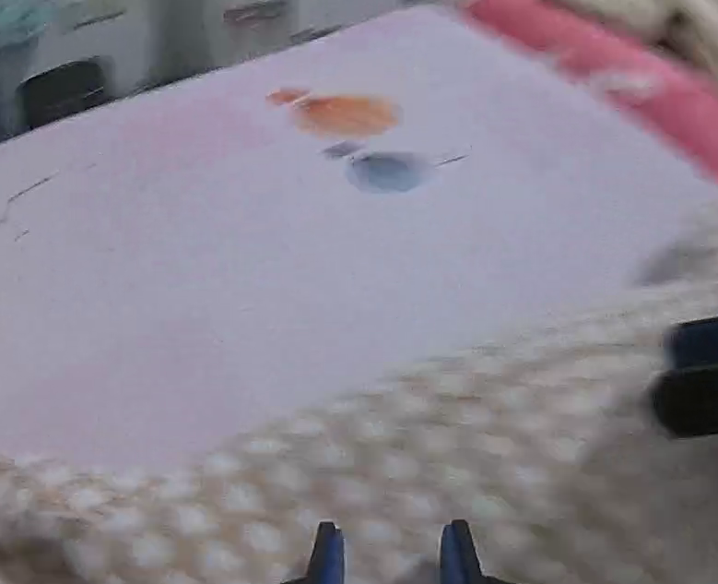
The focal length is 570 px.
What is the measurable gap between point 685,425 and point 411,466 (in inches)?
2.98

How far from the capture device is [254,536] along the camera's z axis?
4.77 inches

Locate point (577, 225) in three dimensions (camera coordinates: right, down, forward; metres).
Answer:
(0.112, -0.038, 0.280)

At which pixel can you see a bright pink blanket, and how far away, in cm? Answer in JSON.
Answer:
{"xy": [705, 109], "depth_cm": 36.5}

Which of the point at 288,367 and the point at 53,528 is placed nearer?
the point at 53,528

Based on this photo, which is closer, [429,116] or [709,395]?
[709,395]

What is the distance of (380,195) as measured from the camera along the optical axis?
29.5cm

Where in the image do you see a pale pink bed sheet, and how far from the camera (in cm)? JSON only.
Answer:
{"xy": [198, 246], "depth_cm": 26.1}

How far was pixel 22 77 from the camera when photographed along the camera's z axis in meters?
1.230

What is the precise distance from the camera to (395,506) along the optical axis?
0.128 metres

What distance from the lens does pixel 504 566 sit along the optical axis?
0.118m

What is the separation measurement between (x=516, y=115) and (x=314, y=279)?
201 millimetres

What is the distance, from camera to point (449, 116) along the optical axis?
358mm

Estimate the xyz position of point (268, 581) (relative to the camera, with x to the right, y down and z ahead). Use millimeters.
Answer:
(-21, 63, 113)

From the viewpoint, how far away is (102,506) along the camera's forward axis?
0.121 meters

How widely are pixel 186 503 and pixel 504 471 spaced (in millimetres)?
79

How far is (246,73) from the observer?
0.412m

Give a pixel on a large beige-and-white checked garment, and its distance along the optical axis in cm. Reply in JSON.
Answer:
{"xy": [198, 524], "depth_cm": 12.1}

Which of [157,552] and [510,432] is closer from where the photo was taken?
[157,552]

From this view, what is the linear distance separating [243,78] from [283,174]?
14.4 cm
